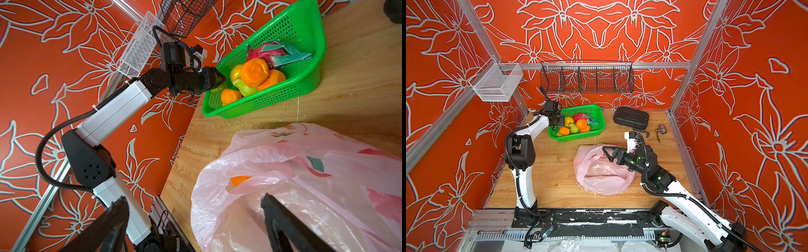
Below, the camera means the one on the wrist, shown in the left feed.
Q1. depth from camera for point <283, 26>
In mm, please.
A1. About 428 mm.

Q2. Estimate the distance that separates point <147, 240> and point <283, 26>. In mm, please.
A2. About 708 mm.

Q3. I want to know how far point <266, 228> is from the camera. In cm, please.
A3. About 9.0 cm.

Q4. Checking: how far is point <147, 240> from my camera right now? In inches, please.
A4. About 15.6 in.

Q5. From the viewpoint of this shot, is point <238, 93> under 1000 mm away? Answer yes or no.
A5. Yes.

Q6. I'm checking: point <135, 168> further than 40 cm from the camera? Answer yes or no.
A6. Yes.

